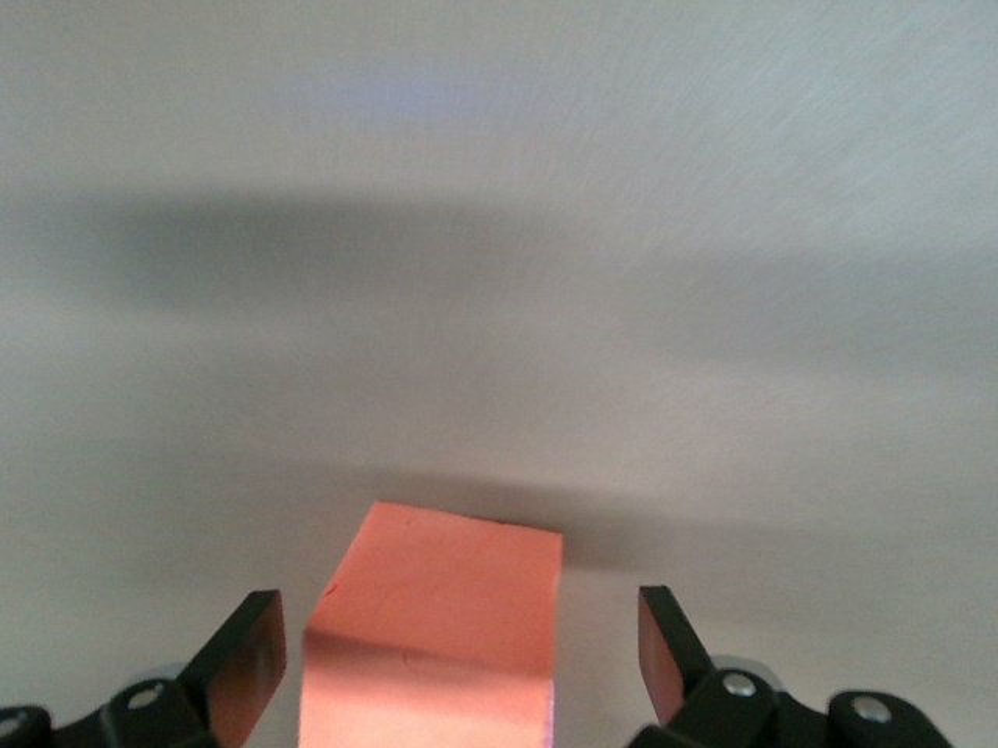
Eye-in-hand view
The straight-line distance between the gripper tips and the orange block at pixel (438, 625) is 0.021 meters.
